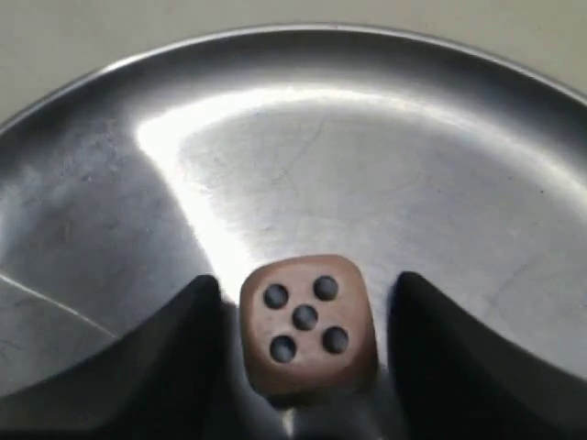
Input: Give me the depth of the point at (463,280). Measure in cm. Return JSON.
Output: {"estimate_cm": 13}
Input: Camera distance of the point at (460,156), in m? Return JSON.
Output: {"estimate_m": 0.14}
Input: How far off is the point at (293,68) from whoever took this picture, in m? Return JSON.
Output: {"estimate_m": 0.15}
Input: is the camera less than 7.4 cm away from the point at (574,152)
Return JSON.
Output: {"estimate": false}
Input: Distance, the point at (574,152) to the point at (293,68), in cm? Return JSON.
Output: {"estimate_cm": 9}
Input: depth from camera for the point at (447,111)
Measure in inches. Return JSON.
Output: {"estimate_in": 6}
